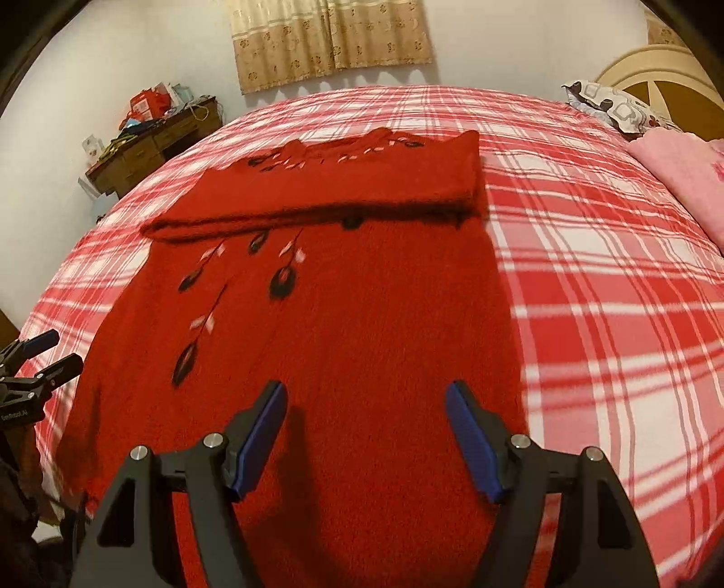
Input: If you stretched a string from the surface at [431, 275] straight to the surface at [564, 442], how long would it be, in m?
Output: 0.119
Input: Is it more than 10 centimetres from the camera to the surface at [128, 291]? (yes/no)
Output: Yes.
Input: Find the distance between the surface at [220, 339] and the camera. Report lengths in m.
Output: 0.157
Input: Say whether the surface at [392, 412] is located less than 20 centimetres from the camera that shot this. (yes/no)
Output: Yes.
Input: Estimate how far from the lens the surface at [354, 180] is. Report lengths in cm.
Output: 24.0
